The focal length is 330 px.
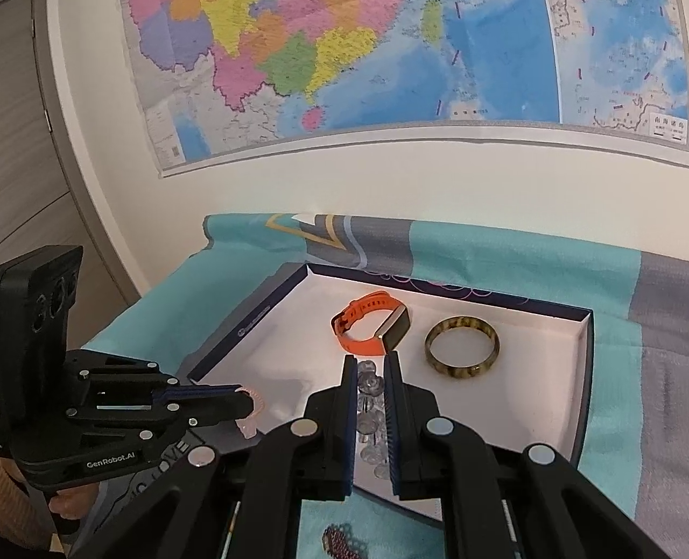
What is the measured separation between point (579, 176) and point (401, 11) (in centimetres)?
23.0

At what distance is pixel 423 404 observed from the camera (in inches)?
3.45

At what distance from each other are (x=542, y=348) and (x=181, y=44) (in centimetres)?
65.6

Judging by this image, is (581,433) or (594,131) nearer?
(581,433)

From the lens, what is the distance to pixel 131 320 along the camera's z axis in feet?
1.420

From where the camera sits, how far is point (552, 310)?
0.229 metres

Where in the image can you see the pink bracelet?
(254, 409)

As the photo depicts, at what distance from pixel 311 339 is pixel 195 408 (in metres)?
0.157

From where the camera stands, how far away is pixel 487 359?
0.748ft

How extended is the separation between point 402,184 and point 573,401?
0.915 feet

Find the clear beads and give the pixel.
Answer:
(370, 395)

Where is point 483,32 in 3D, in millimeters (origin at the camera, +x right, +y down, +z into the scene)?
(117, -219, 210)

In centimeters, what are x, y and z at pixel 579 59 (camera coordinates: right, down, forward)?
(19.1, -18.6, 17.5)

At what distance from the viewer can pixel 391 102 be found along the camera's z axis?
0.304 m

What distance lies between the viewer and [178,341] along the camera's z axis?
0.364m

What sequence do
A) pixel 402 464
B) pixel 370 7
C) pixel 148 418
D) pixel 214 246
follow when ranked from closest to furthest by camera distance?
1. pixel 402 464
2. pixel 148 418
3. pixel 370 7
4. pixel 214 246

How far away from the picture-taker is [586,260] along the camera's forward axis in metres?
0.253

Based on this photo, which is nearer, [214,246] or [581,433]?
[581,433]

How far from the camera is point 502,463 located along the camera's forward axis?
6.3 centimetres
